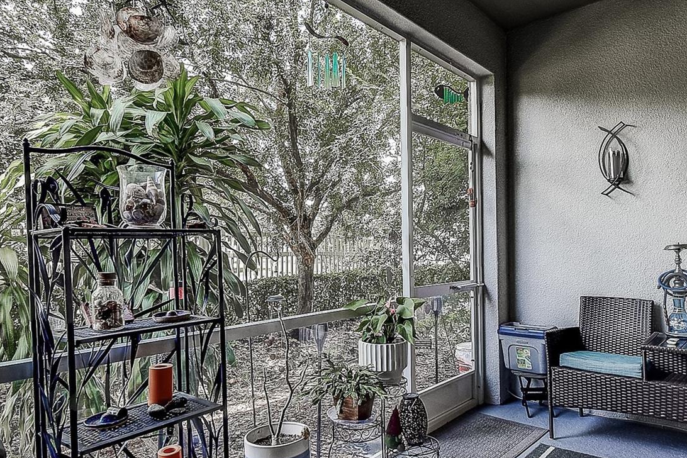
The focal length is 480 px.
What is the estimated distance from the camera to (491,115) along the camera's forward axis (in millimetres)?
3885

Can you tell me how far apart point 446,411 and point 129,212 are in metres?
2.80

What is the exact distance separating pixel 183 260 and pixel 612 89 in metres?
3.34

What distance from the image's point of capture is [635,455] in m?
2.79

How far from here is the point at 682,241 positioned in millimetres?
3233

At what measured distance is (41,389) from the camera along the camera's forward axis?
1.37 meters

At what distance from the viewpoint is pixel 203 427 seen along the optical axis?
5.79ft

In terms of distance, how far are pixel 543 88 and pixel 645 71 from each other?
0.70 m

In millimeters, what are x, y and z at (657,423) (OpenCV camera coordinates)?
(2136, 1324, 3153)

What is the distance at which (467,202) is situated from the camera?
387cm

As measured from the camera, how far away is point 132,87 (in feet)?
6.16

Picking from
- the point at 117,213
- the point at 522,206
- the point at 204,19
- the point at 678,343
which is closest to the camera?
the point at 117,213

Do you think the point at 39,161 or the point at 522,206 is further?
the point at 522,206

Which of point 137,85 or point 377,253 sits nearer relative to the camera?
point 137,85

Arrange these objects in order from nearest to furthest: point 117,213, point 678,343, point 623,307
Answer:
point 117,213
point 678,343
point 623,307

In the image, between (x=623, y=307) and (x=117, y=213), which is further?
(x=623, y=307)

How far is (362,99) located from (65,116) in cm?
175

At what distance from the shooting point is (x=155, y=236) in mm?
1528

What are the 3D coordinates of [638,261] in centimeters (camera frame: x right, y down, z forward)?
(211, 24, 339)

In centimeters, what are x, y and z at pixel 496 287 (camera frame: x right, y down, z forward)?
(123, 47, 381)

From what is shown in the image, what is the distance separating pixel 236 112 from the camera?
1716mm

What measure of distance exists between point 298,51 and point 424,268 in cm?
161

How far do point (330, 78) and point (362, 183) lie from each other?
737 millimetres
